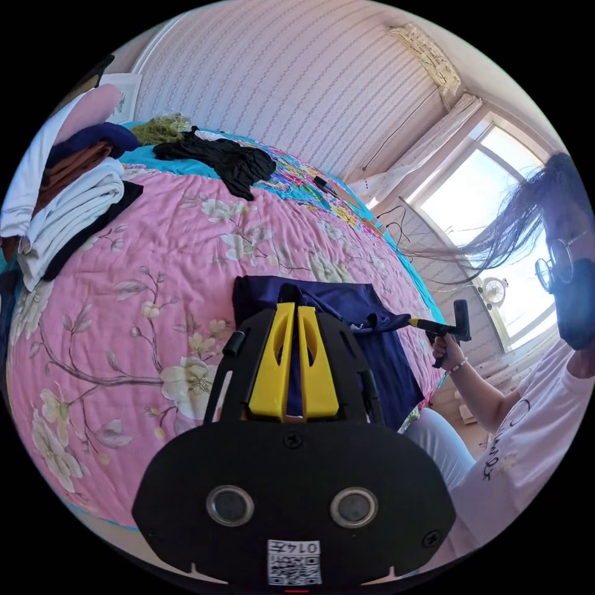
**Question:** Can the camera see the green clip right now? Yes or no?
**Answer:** no

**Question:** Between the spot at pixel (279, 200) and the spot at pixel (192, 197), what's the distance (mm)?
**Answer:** 348 mm

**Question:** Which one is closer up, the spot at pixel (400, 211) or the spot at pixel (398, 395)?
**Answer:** the spot at pixel (398, 395)

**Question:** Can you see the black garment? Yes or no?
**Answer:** yes

